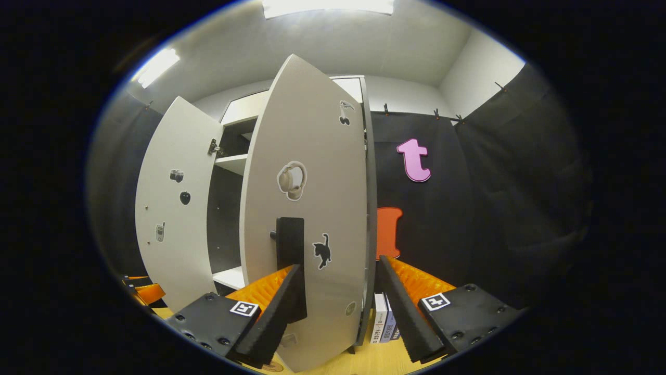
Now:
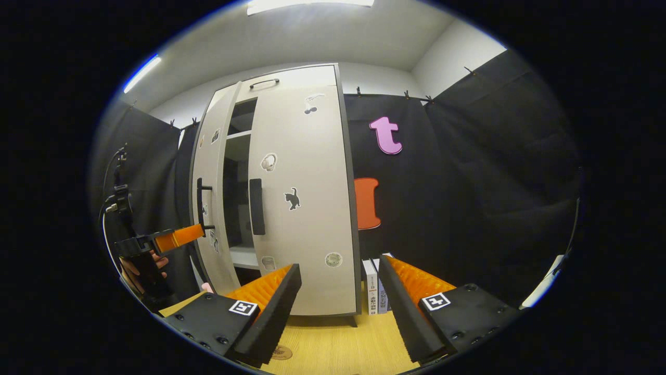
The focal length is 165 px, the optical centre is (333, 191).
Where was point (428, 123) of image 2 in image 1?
[458, 146]
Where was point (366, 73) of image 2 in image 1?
[393, 88]
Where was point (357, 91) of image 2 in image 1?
[384, 109]
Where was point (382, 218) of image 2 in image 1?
[402, 250]
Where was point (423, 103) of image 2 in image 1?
[453, 123]
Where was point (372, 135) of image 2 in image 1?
[399, 159]
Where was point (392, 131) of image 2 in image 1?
[421, 155]
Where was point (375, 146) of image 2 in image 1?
[402, 172]
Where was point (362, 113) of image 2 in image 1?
[390, 134]
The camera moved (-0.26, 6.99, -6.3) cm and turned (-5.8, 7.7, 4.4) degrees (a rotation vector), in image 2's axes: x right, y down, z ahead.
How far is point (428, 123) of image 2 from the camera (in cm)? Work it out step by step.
Match in image 1: (458, 146)
Lens distortion: too large to triangulate
Depth by eye ≈ 84.7 cm
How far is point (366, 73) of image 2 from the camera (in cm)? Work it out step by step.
Match in image 1: (393, 88)
Lens distortion: too large to triangulate
Depth by eye ≈ 130.4 cm
